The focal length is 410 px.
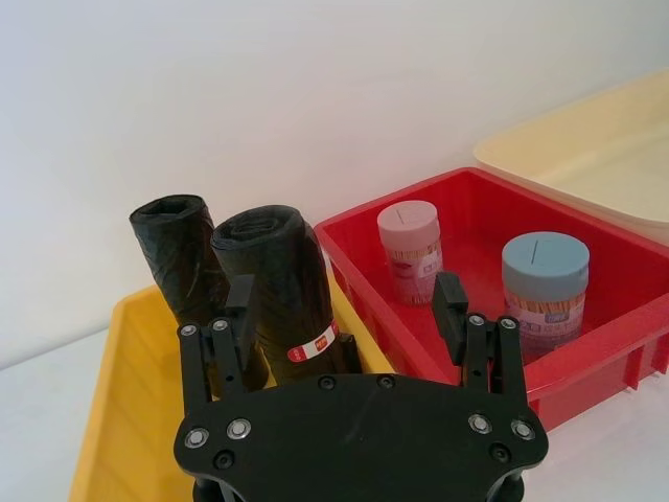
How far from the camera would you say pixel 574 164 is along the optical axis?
518mm

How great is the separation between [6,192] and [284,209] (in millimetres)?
312

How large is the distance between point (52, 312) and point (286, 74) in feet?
1.103

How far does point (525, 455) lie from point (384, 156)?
41.4cm

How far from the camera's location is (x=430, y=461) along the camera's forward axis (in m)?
0.097

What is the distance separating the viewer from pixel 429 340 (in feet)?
1.053

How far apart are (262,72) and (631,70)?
1.652ft

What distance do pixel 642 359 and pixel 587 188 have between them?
0.298m

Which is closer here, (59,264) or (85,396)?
(85,396)

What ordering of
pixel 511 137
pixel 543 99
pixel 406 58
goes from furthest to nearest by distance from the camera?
pixel 543 99
pixel 511 137
pixel 406 58

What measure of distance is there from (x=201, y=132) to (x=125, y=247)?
0.141 m

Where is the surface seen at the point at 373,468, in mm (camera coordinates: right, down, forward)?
(9, 53, 96)

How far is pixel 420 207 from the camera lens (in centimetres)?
33.8

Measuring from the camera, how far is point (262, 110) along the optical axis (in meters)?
0.412

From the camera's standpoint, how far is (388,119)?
46.5cm

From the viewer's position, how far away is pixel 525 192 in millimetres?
344

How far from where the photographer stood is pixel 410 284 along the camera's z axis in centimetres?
34.1

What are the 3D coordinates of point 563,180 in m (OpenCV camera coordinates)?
(0.281, -0.079, 0.504)

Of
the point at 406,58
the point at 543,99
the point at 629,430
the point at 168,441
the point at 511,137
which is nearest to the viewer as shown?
the point at 629,430

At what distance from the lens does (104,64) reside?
35.0 cm

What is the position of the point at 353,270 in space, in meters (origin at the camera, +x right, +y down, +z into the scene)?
(0.013, 0.019, 0.300)

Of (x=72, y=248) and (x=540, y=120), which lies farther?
(x=540, y=120)

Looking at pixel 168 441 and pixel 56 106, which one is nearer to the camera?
pixel 168 441
